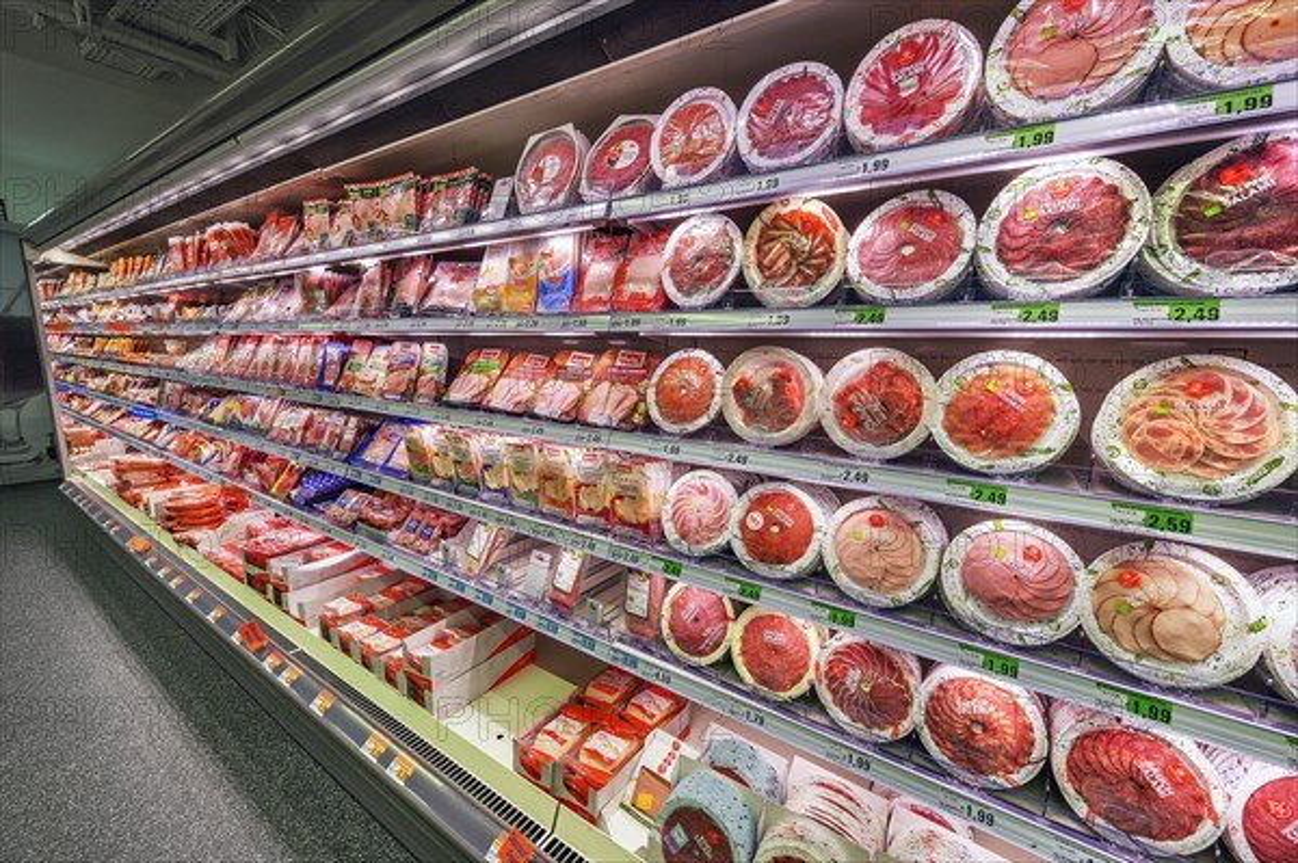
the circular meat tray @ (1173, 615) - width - 22cm
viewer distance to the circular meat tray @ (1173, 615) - 72cm
